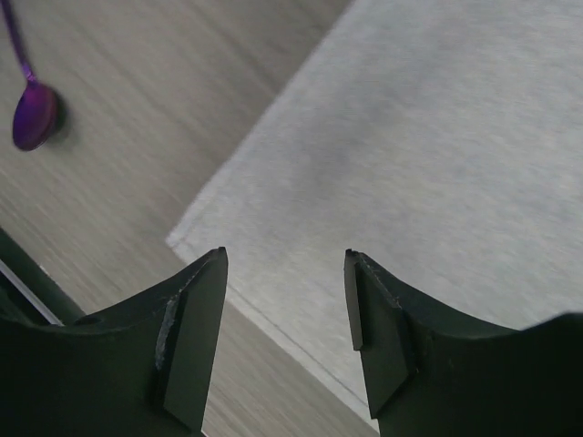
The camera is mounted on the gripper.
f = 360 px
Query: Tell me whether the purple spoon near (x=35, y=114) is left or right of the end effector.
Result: left
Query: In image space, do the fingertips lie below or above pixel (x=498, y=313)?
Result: above
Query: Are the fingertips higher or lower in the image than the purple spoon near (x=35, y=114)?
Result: lower
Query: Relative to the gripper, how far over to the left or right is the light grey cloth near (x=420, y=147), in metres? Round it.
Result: 0.08 to the right
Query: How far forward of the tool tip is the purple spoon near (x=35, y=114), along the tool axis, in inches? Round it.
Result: 5
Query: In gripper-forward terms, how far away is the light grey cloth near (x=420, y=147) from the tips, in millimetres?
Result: 99
